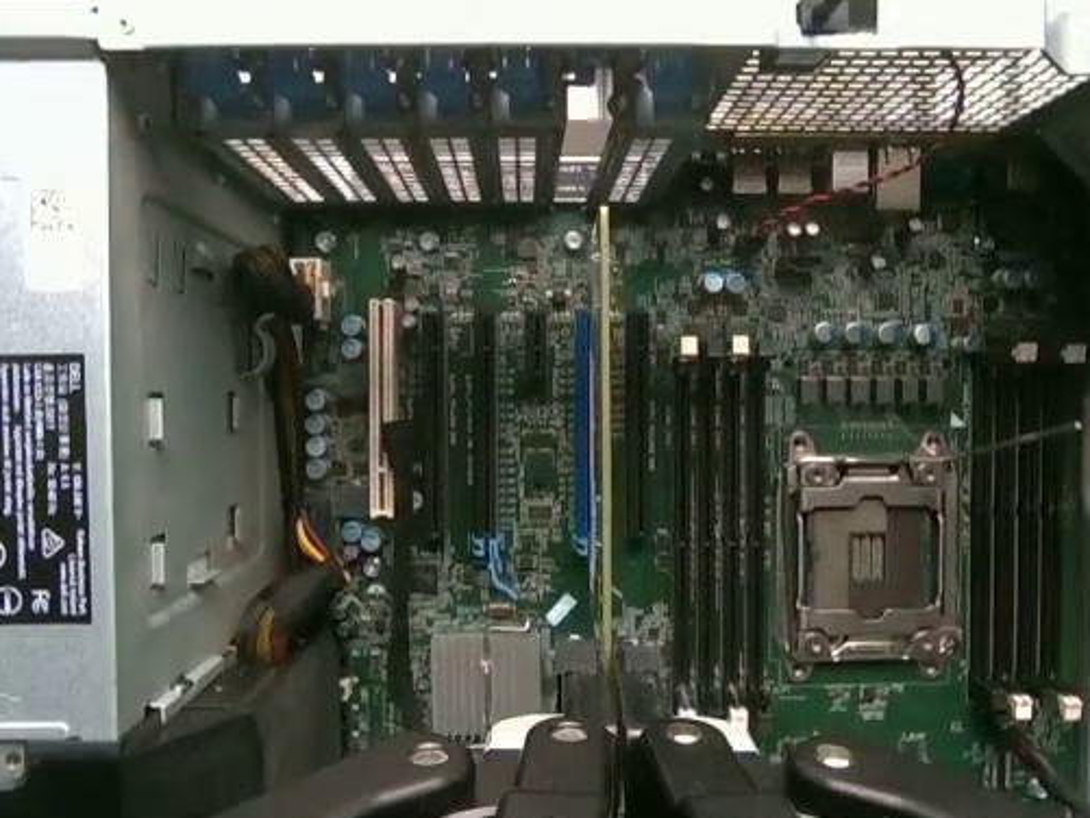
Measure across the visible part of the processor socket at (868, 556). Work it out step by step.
Real size: about 8.4 cm
Opposite edges: (868, 455), (868, 660)
Size in pixels = 660 - 455 = 205 px
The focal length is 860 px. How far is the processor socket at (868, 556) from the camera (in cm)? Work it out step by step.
Depth = focal length * real size / size in pixels = 860 * 8.4 / 205 = 35.2 cm
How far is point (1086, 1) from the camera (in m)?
0.218
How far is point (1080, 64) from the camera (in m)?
0.218
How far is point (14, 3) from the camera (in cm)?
19.7
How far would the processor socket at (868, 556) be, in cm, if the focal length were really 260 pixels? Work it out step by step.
Depth = focal length * real size / size in pixels = 260 * 8.4 / 205 = 10.7 cm
